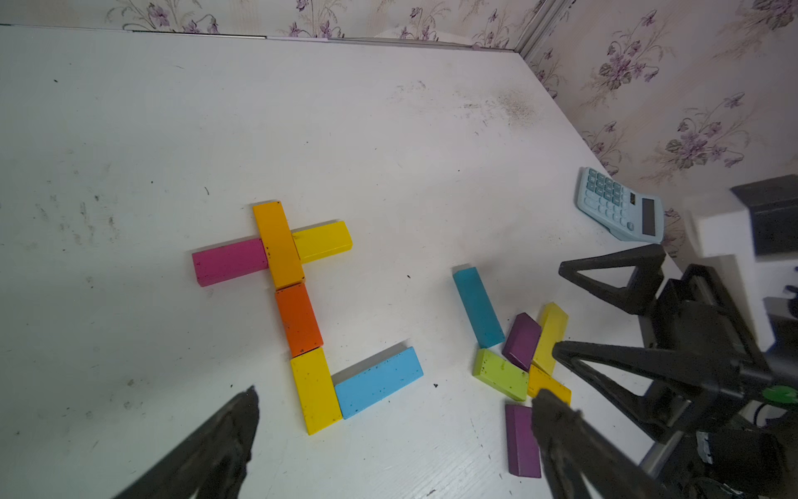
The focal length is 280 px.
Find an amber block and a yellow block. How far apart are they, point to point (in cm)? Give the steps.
Amber block: at (278, 245), depth ≈ 28.9 cm
Yellow block: at (324, 240), depth ≈ 30.8 cm
Offset across the image ≈ 4.3 cm
Depth offset = 30.8 − 28.9 = 1.9 cm
Straight-line distance = √(offset across the image² + depth offset²) = √(4.3² + 1.9²) = 4.7 cm
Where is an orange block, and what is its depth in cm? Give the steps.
Position in the image: (299, 320)
Edges: (289, 286), (308, 351)
Size in the image = √((308 − 289)² + (351 − 286)²) = 68 px
Real size ≈ 6.1 cm
Distance = focal length × real size ÷ size in the image = 280 × 6.1 ÷ 68 = 25.1 cm
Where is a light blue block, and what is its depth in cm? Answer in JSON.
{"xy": [377, 382], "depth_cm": 26.8}
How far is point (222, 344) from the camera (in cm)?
25.1
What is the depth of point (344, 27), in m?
0.505
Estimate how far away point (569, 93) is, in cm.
70.3
